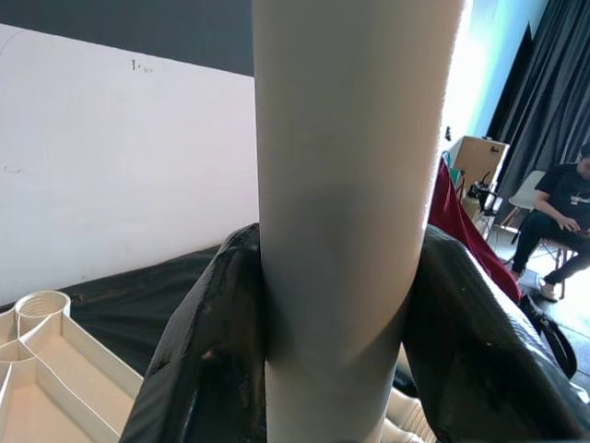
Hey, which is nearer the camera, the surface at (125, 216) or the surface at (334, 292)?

Should be the surface at (334, 292).

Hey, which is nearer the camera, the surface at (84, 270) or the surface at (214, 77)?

Should be the surface at (84, 270).

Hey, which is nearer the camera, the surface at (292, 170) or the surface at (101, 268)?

Should be the surface at (292, 170).

